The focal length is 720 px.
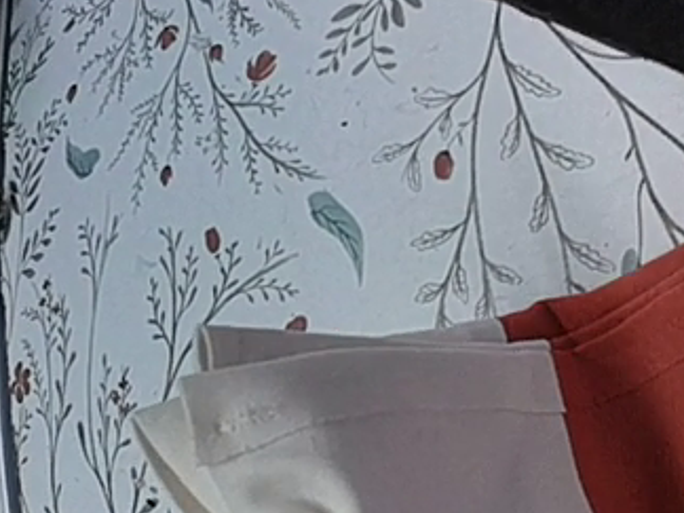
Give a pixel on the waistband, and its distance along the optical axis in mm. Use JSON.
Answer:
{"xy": [395, 440], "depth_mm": 108}

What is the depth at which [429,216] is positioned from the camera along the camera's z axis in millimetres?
184

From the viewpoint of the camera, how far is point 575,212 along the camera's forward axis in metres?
0.164

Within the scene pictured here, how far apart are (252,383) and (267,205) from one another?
0.113m

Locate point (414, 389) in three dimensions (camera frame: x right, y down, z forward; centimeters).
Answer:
(1.2, 2.1, 11.3)

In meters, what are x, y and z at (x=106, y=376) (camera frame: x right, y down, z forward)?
(-0.079, 0.041, 0.231)

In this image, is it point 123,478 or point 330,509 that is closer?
point 330,509

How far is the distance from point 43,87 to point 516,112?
22.7 cm

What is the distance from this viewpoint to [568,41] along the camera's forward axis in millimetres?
176

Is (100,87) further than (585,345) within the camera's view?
Yes

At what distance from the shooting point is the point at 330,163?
0.206 m

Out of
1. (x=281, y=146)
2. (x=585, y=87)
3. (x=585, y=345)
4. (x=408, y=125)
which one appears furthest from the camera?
(x=281, y=146)

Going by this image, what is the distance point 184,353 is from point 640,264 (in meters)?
0.134

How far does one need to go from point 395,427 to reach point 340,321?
0.082 m

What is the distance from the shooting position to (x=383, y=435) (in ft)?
0.352

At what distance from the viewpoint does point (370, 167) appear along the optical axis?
199 millimetres

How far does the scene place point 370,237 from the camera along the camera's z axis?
19.2 cm

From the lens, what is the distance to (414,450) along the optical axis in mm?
109
